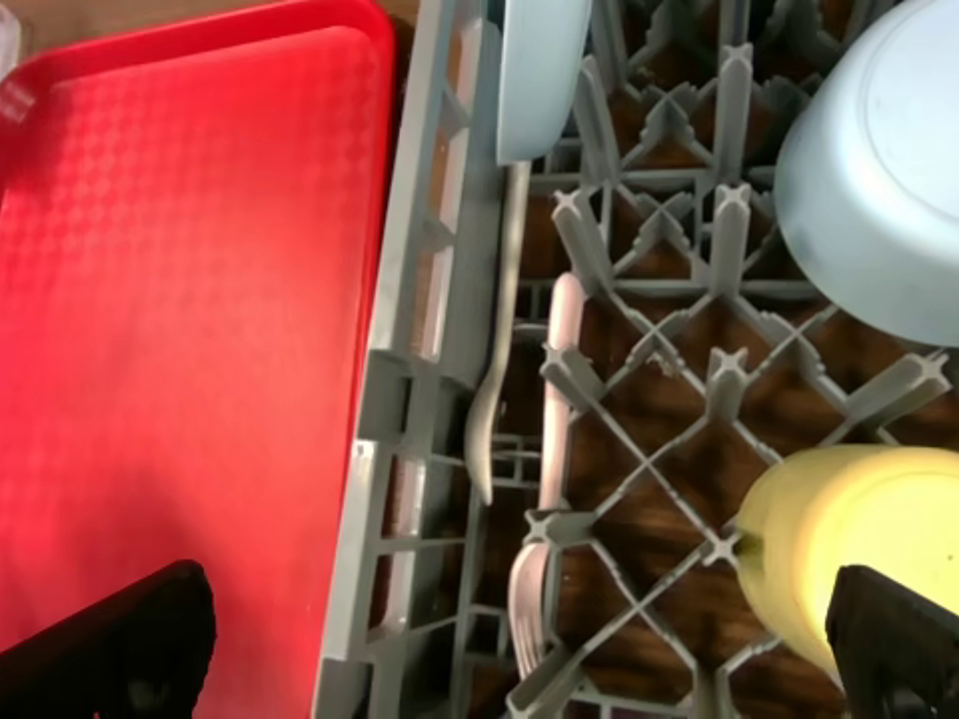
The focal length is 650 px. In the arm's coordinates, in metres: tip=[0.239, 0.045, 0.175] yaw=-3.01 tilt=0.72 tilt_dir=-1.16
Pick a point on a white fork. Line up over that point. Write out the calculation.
White fork: at (570, 296)
Going straight down, the gripper lands at: (626, 550)
Error right in the picture ≈ -0.015 m
Error up in the picture ≈ 0.098 m
Picture right, in the arm's axes = (cos(yaw), sin(yaw)) = (cos(-3.01), sin(-3.01)) = (-0.991, -0.131)
Picture up, in the arm's axes = (-sin(yaw), cos(yaw)) = (0.131, -0.991)
Move = error right × picture right + error up × picture up = -0.015 × (-0.991, -0.131) + 0.098 × (0.131, -0.991) = (0.028, -0.095) m
New position = tip + move = (0.239, 0.045) + (0.028, -0.095) = (0.267, -0.050) m
Length of the move = √(0.028² + (-0.095)²) = 0.099 m
Lined up to begin with (within 0.02 m)? 0.099 ≥ 0.02, so no
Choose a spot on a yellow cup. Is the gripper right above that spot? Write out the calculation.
Yellow cup: at (908, 510)
Going straight down, the gripper lands at: (626, 550)
Error right in the picture ≈ 0.071 m
Error up in the picture ≈ 0.014 m
Picture right, in the arm's axes = (cos(yaw), sin(yaw)) = (cos(-3.01), sin(-3.01)) = (-0.991, -0.131)
Picture up, in the arm's axes = (-sin(yaw), cos(yaw)) = (0.131, -0.991)
Move = error right × picture right + error up × picture up = 0.071 × (-0.991, -0.131) + 0.014 × (0.131, -0.991) = (-0.069, -0.023) m
New position = tip + move = (0.239, 0.045) + (-0.069, -0.023) = (0.170, 0.022) m
Length of the move = √((-0.069)² + (-0.023)²) = 0.073 m
Lined up (within 0.02 m)? 0.073 ≥ 0.02, so no
